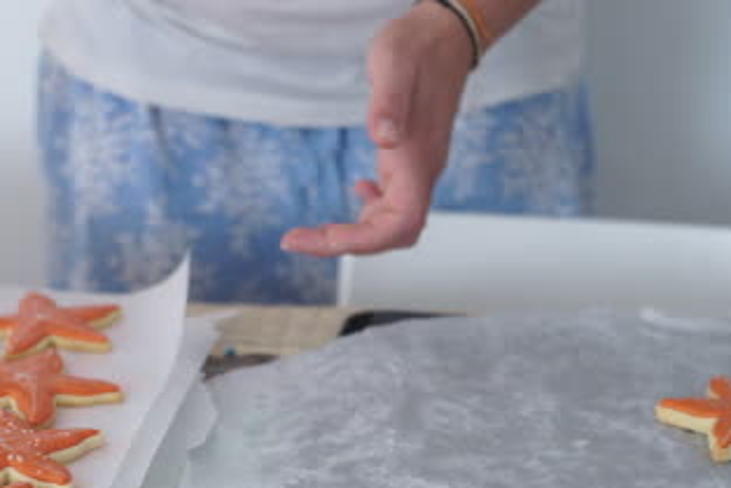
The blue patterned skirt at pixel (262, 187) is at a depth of 1.3 meters.
